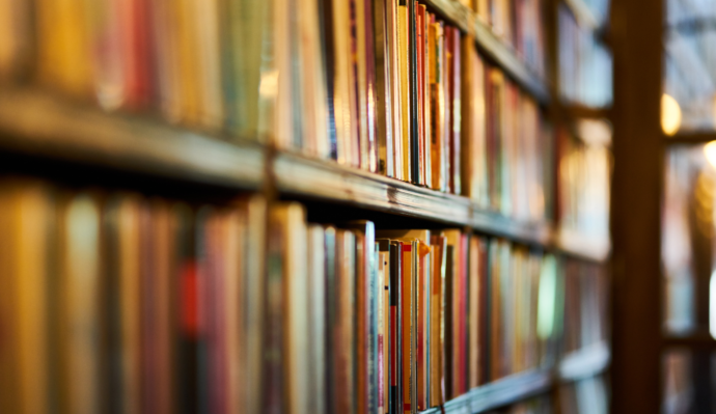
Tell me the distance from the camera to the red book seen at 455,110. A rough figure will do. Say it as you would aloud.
One hundred thirty-four centimetres
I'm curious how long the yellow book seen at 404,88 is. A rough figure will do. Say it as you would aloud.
Twenty centimetres
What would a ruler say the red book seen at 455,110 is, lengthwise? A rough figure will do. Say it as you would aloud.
Twenty-one centimetres
